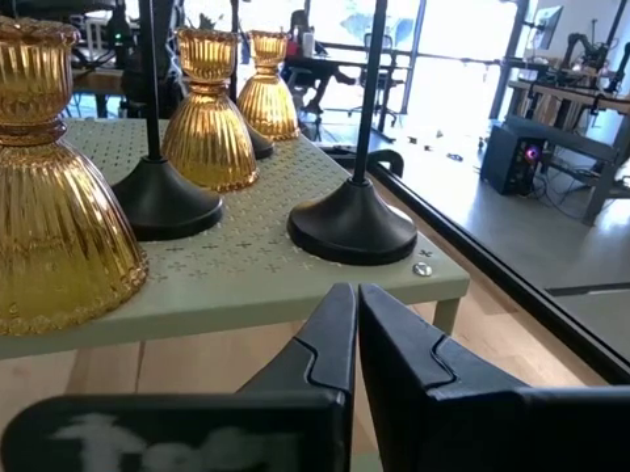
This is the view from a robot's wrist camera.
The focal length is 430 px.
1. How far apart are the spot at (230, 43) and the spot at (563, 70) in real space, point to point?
I get 402.4 cm.
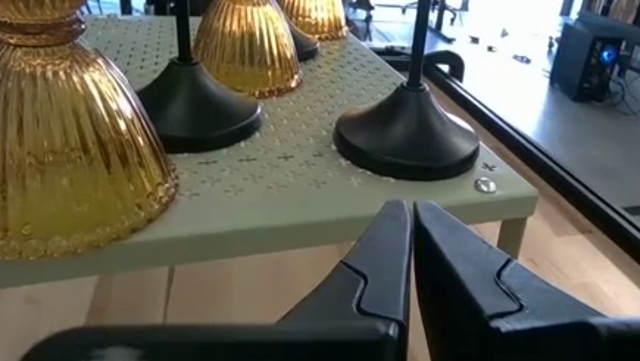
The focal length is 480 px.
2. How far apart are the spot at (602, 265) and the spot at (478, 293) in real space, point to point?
I get 37.6 cm.
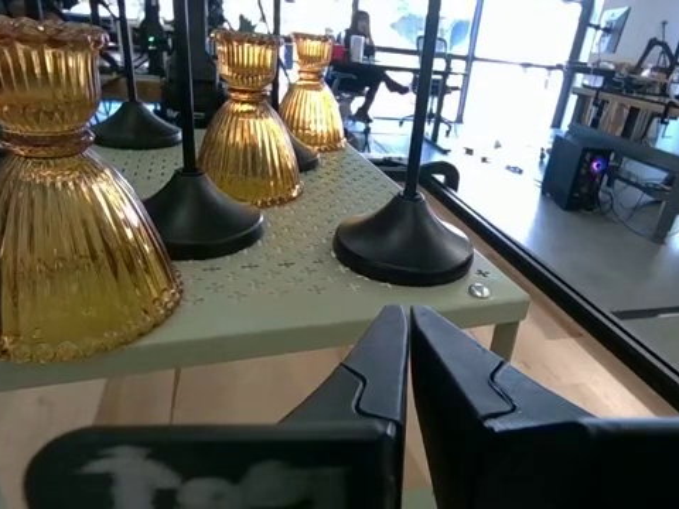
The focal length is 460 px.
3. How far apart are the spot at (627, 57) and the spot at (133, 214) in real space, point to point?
I get 449.5 cm.
